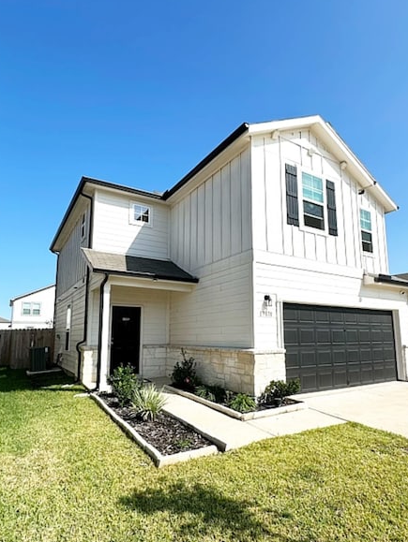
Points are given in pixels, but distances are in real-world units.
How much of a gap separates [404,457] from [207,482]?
2.81 metres

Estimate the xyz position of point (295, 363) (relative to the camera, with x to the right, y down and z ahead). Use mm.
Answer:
(2434, 2466, 8133)

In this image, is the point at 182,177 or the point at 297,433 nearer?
the point at 297,433

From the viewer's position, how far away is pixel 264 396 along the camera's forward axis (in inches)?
276

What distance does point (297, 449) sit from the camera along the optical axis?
14.5 feet

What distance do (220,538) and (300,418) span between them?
399cm

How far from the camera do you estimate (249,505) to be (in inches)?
119

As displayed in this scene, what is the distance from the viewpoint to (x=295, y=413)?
647 centimetres

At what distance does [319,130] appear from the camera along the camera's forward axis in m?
9.86

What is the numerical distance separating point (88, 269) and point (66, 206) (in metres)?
5.26

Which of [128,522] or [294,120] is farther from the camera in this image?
[294,120]

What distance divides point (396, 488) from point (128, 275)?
7.32 m

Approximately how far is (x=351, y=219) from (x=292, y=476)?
8674 millimetres

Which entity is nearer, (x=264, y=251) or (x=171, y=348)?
(x=264, y=251)

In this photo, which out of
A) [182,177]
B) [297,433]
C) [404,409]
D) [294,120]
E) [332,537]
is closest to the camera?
[332,537]

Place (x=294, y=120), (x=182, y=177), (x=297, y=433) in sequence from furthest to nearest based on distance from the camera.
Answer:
(x=182, y=177) > (x=294, y=120) > (x=297, y=433)

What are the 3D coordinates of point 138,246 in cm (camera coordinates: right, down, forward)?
(-235, -83, 1166)

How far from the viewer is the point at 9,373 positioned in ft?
41.4

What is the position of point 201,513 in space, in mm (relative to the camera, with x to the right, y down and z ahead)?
(-23, 2378, 2921)

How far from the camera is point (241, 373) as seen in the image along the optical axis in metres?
7.45

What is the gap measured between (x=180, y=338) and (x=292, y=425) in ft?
18.4

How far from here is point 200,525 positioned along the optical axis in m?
2.74

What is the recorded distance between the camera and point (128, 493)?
10.8 ft
